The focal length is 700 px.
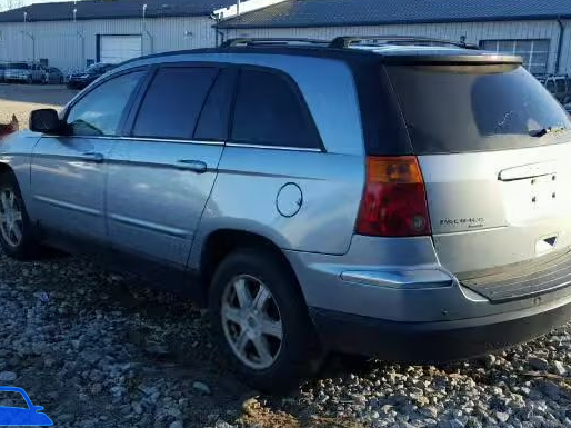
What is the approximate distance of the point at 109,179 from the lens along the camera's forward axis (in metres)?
4.68

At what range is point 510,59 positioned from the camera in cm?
383

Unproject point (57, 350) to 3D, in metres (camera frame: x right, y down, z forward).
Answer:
(-1.38, 0.83, 4.24)

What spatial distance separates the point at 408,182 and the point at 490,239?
1.75 feet

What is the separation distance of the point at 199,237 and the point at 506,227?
1651mm

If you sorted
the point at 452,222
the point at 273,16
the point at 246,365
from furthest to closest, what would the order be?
1. the point at 273,16
2. the point at 246,365
3. the point at 452,222

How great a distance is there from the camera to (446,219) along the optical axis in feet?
10.5

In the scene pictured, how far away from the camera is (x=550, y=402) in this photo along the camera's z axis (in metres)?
3.79

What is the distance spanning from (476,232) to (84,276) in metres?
3.56

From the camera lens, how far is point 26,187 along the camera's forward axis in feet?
18.8

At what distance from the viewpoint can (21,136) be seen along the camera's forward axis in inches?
234

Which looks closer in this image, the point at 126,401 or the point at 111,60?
the point at 126,401

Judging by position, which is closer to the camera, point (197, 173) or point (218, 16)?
point (197, 173)

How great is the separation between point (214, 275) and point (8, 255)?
302 cm

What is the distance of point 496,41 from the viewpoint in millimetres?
34025

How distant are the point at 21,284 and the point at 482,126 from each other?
3758 millimetres

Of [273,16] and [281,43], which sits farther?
[273,16]

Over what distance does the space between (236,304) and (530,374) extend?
1.75 meters

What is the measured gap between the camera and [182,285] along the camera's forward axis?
4.23 m

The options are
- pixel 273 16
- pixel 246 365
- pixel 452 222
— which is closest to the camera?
pixel 452 222

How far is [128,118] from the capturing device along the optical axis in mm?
4715

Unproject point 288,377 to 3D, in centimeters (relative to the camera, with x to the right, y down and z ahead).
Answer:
(1, 84, 361)

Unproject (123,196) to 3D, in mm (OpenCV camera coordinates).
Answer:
(-1048, -115, 4552)
